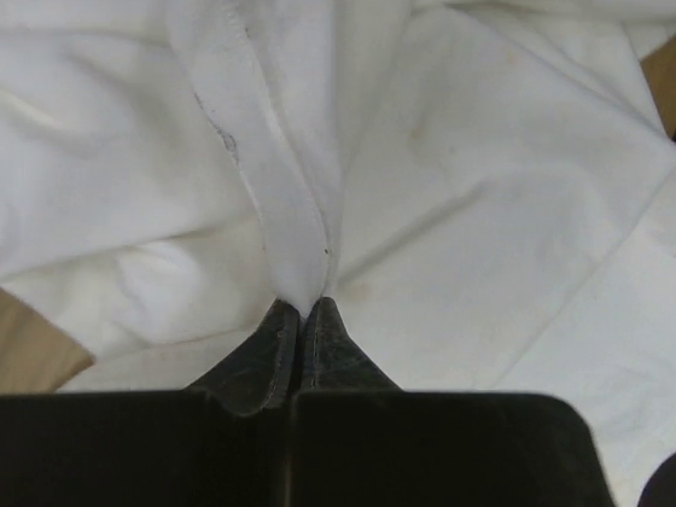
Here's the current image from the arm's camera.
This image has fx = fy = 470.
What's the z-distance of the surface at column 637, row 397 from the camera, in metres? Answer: 0.250 m
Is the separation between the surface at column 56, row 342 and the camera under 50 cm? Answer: yes
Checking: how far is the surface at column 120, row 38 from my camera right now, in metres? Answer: 0.191 m
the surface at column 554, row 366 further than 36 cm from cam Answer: no
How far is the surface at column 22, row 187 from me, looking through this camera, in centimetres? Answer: 17.7 cm
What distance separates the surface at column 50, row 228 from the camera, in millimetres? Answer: 179 mm
